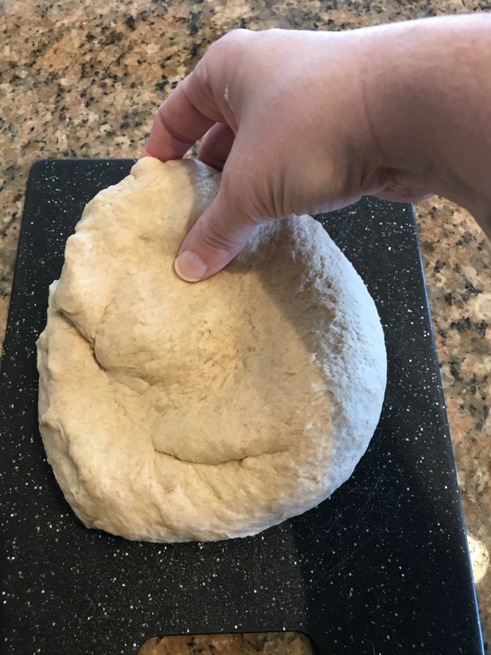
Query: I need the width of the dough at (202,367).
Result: 219 mm
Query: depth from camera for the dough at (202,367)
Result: 443 mm
